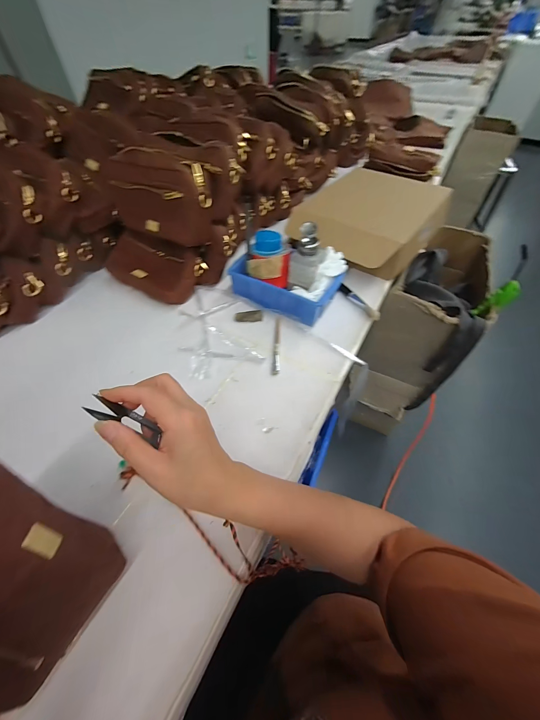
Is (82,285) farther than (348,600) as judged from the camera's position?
Yes

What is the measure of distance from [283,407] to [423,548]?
224 mm

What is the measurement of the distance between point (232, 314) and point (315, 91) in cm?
70.2

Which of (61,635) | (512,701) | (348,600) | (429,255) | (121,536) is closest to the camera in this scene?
(512,701)

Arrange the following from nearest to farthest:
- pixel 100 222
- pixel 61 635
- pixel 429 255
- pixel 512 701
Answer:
pixel 512 701 → pixel 61 635 → pixel 100 222 → pixel 429 255

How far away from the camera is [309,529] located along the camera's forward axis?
26.0 cm

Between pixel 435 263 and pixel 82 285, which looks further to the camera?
pixel 435 263

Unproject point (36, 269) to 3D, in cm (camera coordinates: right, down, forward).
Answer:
(-43.7, -17.0, 50.9)

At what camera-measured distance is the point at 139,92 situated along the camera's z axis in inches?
30.81

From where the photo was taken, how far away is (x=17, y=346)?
488mm

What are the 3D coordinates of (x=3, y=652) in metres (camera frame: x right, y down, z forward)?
(-0.194, 0.213, 0.198)

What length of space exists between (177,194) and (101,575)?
1.686 ft

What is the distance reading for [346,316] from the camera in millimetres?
526

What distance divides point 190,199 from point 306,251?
0.22 m

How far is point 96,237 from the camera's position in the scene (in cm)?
59.5

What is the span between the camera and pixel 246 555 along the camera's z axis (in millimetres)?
297

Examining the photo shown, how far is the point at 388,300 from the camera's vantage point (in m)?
0.80

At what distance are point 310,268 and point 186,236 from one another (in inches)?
9.07

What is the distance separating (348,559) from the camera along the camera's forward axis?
0.26 meters

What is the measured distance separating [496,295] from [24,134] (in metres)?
1.11

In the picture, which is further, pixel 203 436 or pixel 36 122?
pixel 36 122

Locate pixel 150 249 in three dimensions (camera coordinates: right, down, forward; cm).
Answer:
(-25.5, -23.5, 57.7)

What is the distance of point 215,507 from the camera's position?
0.23 metres
